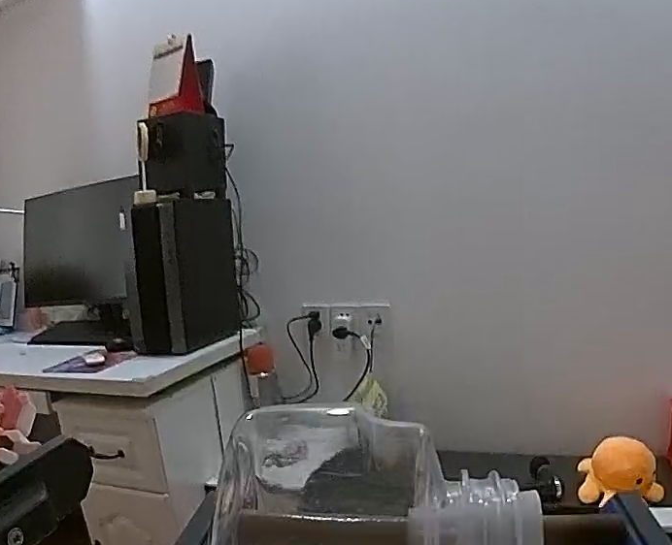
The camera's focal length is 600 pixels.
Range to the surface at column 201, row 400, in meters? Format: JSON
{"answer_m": 1.364}
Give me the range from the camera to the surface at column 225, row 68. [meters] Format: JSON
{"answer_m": 1.660}
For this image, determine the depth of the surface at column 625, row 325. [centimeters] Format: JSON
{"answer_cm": 133.5}
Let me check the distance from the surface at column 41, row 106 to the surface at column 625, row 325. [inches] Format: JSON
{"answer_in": 80.0}
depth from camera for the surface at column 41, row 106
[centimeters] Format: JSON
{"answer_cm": 195.0}
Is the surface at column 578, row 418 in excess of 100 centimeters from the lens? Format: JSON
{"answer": true}
